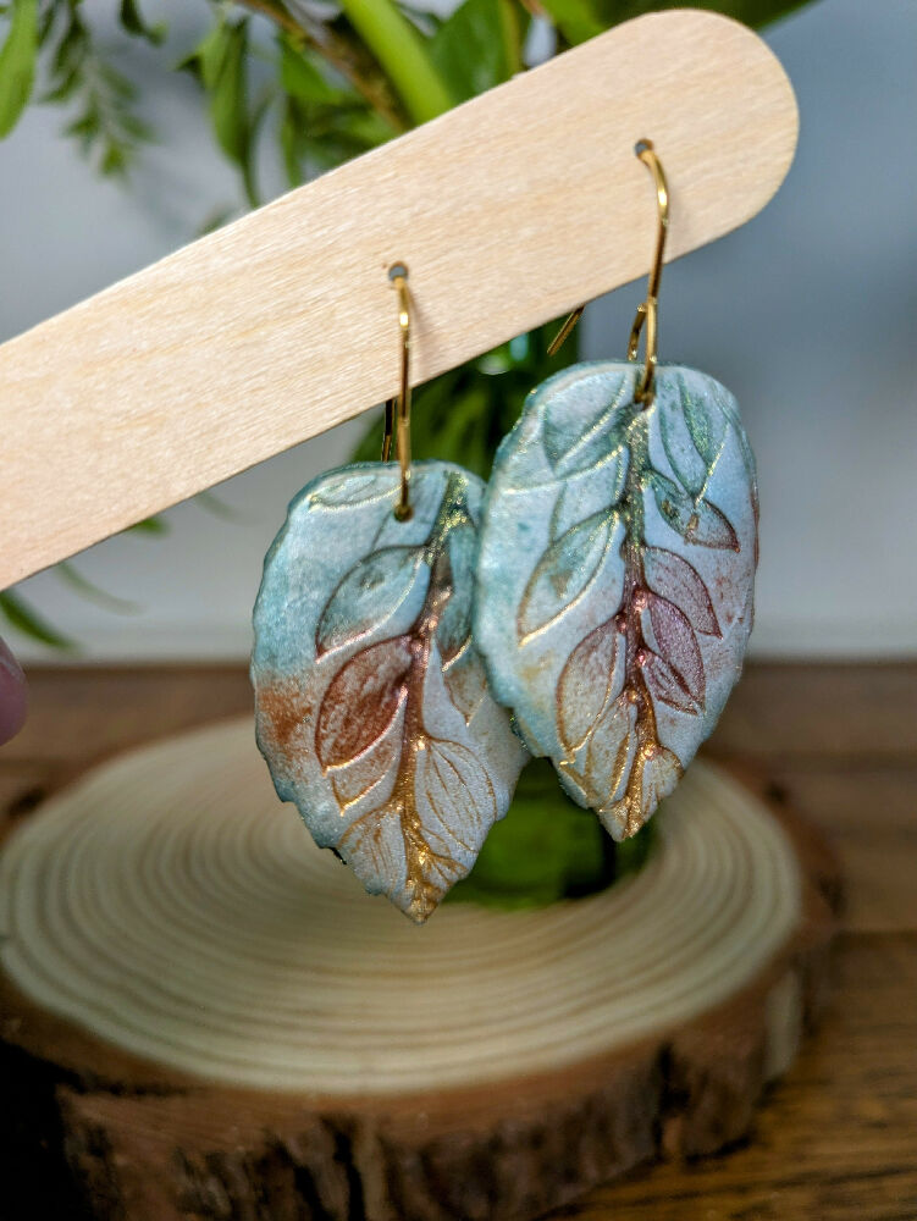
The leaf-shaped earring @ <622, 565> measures 23 millimeters across.
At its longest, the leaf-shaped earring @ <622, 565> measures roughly 58 millimeters.
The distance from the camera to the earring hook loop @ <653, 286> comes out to 140 millimeters.
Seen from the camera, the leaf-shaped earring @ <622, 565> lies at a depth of 141 millimeters.
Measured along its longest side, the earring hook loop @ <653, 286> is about 21 millimeters.
